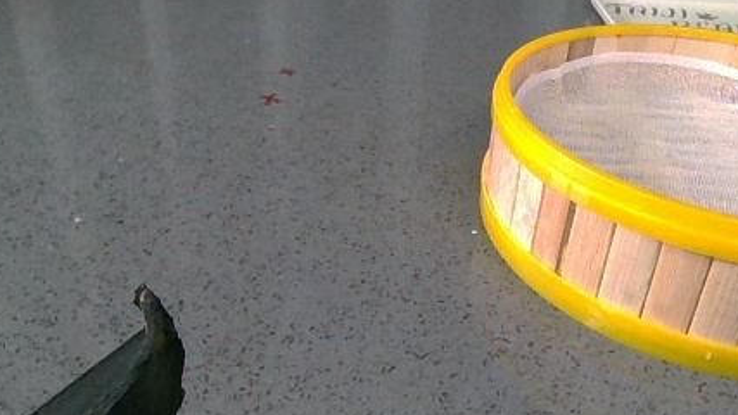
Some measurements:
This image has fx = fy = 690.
**Question:** how far in front of the tool tip is the yellow-rimmed wooden steamer basket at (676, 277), along the approach
a. 26.0 cm
b. 12.7 cm
**Answer:** b.

**Question:** Sideways adjustment for the yellow-rimmed wooden steamer basket?
a. left: 9.2 cm
b. right: 9.2 cm
**Answer:** b.

